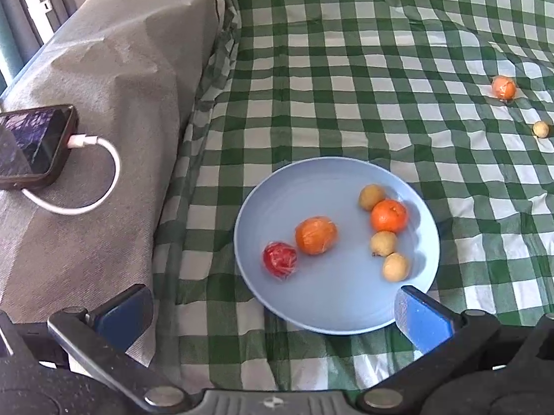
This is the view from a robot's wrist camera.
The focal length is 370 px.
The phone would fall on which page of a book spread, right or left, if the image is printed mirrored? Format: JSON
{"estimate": "right"}
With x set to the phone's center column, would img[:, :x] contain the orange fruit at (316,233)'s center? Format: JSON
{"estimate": "no"}
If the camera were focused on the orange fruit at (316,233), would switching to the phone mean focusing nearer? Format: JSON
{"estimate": "yes"}
